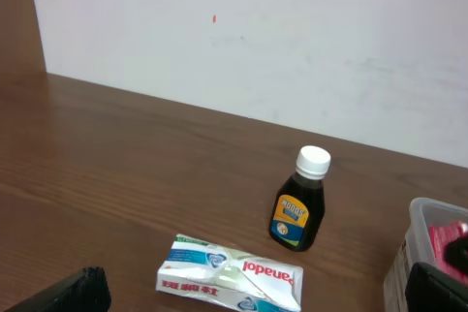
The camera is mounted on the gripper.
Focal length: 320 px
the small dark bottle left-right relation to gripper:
Right.
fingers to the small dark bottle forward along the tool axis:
193 millimeters.
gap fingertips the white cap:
206 millimeters.
